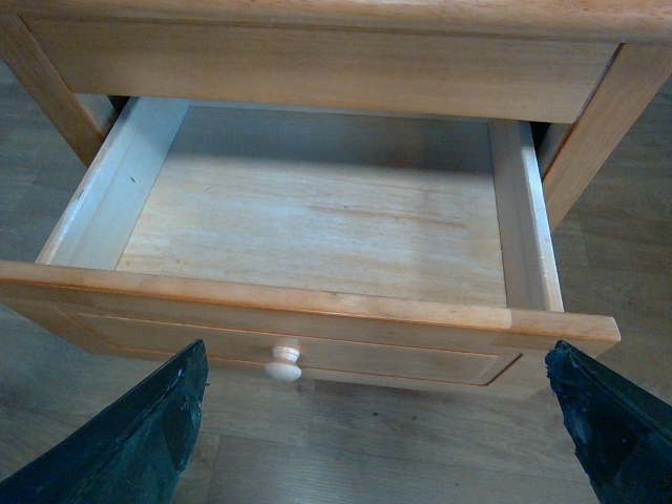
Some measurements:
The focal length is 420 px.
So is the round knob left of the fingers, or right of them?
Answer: Left
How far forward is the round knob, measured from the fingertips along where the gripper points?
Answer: 12.0 cm
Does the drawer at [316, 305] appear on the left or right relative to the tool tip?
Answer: Left
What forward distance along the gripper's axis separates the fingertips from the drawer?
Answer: 9.9 cm
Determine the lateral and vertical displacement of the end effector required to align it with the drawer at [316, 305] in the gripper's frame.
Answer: Left by 1.8 cm and down by 6.0 cm
